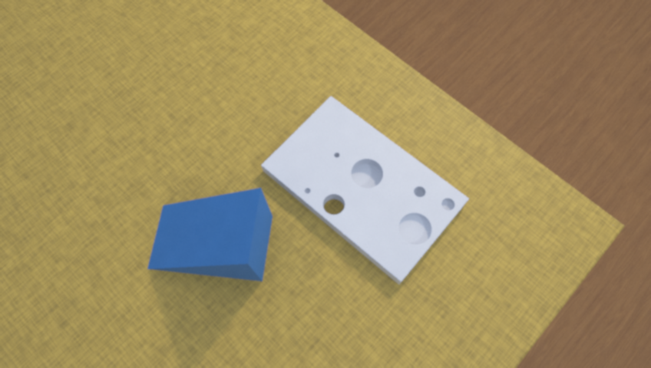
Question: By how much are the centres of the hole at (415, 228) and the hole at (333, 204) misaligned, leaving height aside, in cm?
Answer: 8.5 centimetres

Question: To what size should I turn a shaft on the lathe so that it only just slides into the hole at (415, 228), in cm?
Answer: 3.3 centimetres

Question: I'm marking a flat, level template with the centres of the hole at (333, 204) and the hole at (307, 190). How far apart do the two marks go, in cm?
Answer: 3.1 centimetres

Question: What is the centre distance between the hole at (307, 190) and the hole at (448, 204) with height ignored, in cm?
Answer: 14.5 centimetres

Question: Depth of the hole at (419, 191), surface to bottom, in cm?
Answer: 0.9 centimetres

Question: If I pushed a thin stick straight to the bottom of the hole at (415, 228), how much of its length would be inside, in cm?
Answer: 0.7 centimetres

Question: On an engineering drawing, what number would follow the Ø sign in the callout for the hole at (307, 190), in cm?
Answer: 0.6 centimetres

